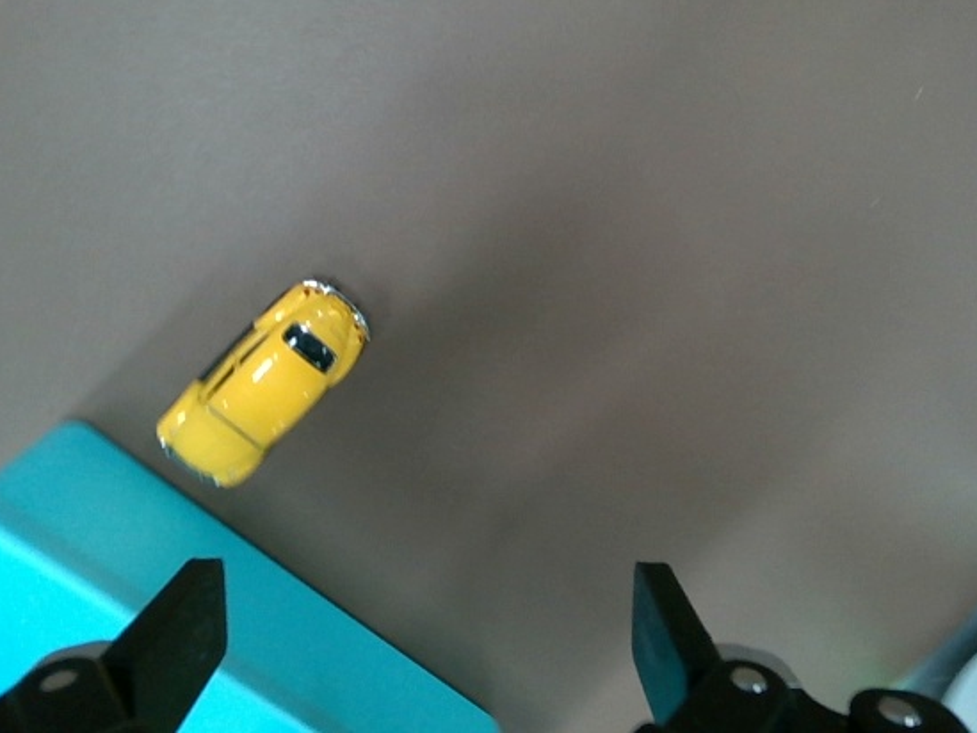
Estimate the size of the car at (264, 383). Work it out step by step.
Real span ≈ 9.8 cm
Edges: (185, 466), (348, 297)
Apparent span = √((348 − 185)² + (466 − 297)²) = 235 px
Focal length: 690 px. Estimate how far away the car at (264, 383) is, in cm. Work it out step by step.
Depth = focal length × real span / apparent span = 690 × 9.8 / 235 = 28.8 cm
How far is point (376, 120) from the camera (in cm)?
29.1
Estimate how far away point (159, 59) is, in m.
0.27
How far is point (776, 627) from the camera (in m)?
0.40
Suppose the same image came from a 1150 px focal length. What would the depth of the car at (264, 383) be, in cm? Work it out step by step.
Depth = focal length × real span / apparent span = 1150 × 9.8 / 235 = 48.0 cm
